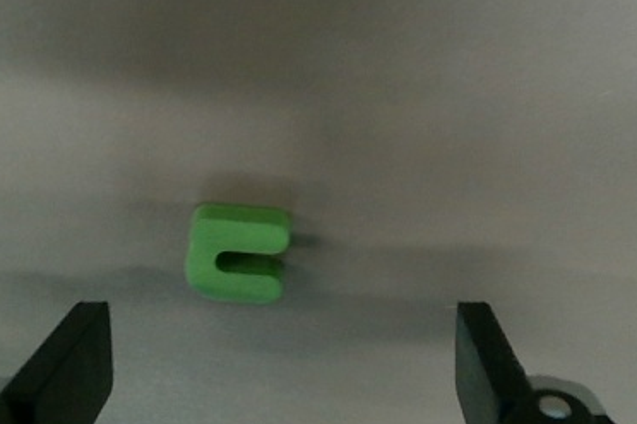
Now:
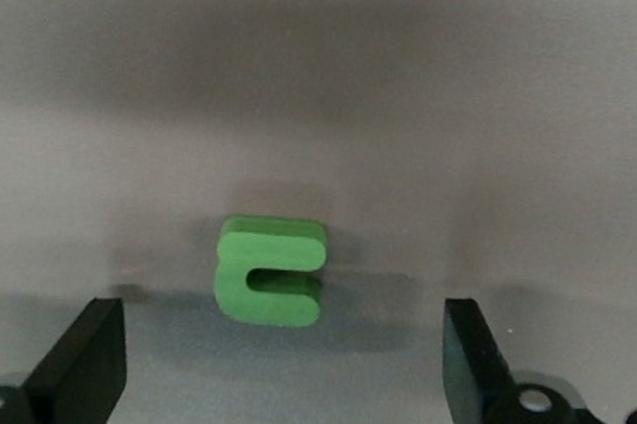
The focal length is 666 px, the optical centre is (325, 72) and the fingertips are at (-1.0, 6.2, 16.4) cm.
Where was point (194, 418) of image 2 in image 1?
[162, 385]
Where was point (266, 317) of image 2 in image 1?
[232, 295]
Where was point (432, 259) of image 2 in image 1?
[390, 232]
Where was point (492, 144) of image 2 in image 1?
[445, 124]
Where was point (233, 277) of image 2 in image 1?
[204, 259]
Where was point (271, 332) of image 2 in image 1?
[236, 308]
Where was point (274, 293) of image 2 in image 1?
[241, 274]
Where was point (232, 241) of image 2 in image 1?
[203, 227]
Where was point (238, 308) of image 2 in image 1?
[207, 288]
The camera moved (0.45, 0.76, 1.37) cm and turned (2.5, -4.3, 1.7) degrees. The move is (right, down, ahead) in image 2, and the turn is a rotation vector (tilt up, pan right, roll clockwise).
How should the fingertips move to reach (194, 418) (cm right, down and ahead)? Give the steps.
In image 1: (162, 385)
Lens distortion: small
With the camera's turn undone = (162, 385) rotated by (-2.5, 4.3, -1.7) degrees = (221, 420)
Disparity in x = 221 - 194 = 27 px
Pixels from centre = 221 - 325 = -104 px
Depth = (focal length × move right - pixels from centre × move ahead) / disparity = (666 × 0.45 - (-104) × 1.37) / 27 = (299.7 - (-142.48)) / 27 = 442.18 / 27 = 16.4 cm
Right of the camera = (x - centre x) × depth / focal length = (194 - 325) × 16.4 / 666 = -3.2 cm
Down from the camera = (y - centre y) × depth / focal length = (418 - 72) × 16.4 / 666 = 8.5 cm
From the fingertips = (right, down, depth) - fingertips = (-3.2, 8.5, 16.4) - (-1.0, 6.2, 16.4) = (-2.2, 2.3, 0.0) cm
Would the fingertips close on that exact spot? no
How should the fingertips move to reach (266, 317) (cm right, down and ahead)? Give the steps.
In image 1: (232, 295)
Lens distortion: small
With the camera's turn undone = (232, 295) rotated by (-2.5, 4.3, -1.7) degrees = (289, 328)
Disparity in x = 289 - 266 = 23 px
Pixels from centre = 289 - 325 = -36 px
Depth = (focal length × move right - pixels from centre × move ahead) / disparity = (666 × 0.45 - (-36) × 1.37) / 23 = (299.7 - (-49.32)) / 23 = 349.02 / 23 = 15.2 cm
Right of the camera = (x - centre x) × depth / focal length = (266 - 325) × 15.2 / 666 = -1.3 cm
Down from the camera = (y - centre y) × depth / focal length = (317 - 72) × 15.2 / 666 = 5.6 cm
From the fingertips = (right, down, depth) - fingertips = (-1.3, 5.6, 15.2) - (-1.0, 6.2, 16.4) = (-0.3, -0.6, -1.2) cm
Would the fingertips close on that exact spot? yes
